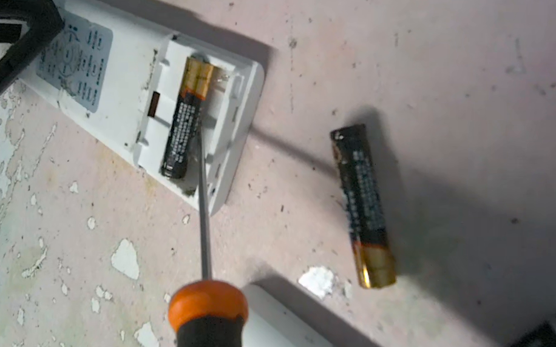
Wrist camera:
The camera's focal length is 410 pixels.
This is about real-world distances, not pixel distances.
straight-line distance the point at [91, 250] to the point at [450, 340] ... 0.166 metres
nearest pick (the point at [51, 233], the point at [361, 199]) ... the point at [361, 199]
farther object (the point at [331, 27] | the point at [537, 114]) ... the point at [331, 27]
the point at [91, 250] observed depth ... 0.205 metres
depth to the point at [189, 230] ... 0.168 metres
